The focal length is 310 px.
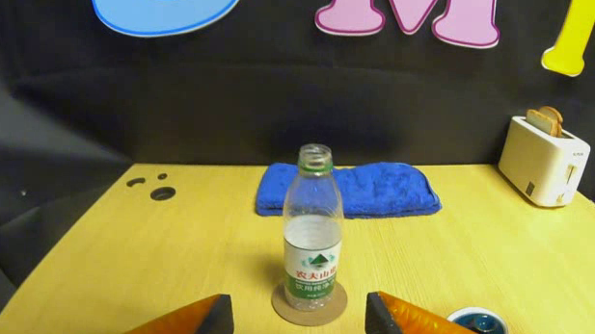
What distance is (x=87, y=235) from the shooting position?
1.479 feet

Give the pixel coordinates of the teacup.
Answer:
(480, 323)

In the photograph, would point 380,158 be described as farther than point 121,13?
Yes

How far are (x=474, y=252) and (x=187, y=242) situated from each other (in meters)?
0.465

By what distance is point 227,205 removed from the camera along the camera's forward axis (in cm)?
56.1

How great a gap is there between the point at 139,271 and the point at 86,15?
1.768ft

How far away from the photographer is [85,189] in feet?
2.151

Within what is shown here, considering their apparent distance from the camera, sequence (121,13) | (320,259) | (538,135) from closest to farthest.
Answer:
(320,259), (121,13), (538,135)

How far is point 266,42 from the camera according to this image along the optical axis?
0.486m

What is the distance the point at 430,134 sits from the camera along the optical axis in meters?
0.621

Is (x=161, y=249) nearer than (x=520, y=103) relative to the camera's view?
Yes

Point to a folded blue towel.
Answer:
(350, 190)

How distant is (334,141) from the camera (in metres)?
0.632

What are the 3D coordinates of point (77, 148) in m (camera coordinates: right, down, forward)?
(-0.532, -0.046, 0.609)

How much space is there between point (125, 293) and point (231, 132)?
40.1cm

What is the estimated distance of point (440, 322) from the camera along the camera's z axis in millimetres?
107

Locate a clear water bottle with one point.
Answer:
[312, 230]

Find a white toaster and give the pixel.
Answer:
(543,160)

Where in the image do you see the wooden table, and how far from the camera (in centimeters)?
(533, 260), 38.2 centimeters

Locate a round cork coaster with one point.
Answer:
[310,318]

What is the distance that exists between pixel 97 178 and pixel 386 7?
2.498 ft

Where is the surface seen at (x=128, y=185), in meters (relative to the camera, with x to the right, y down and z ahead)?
(-0.377, 0.049, 0.616)

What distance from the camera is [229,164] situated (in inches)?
26.46
